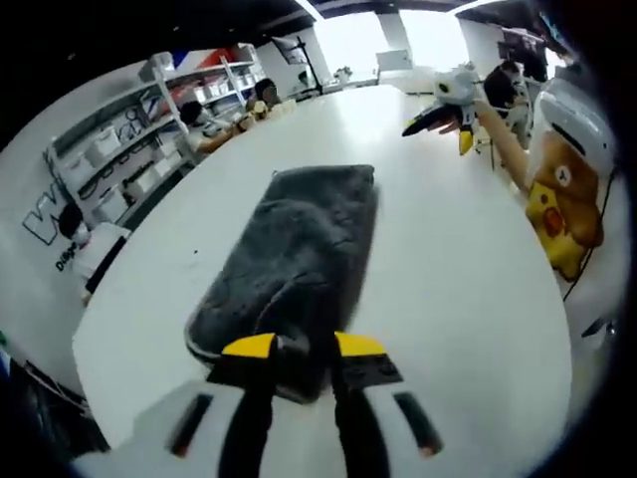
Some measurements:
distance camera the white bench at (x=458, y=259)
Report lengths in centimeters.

20.9 cm

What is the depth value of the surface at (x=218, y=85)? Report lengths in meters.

2.653 m

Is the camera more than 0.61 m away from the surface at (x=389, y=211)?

No

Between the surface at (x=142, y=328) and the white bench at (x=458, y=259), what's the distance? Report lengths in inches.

20.7 in

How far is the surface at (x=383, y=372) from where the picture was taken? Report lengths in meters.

0.072 m

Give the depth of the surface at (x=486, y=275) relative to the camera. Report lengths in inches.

7.1 in

